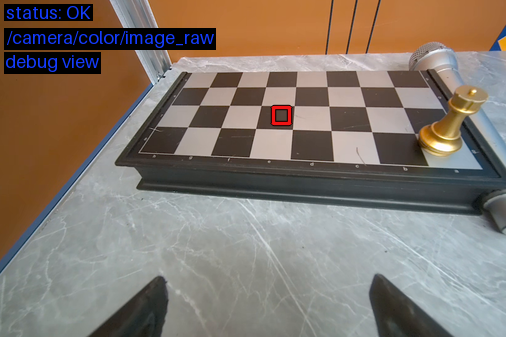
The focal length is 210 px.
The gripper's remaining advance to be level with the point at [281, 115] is 151 mm.
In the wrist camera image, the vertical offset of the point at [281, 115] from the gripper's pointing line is 38 mm up.
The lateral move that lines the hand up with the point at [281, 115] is 15 mm to the right.
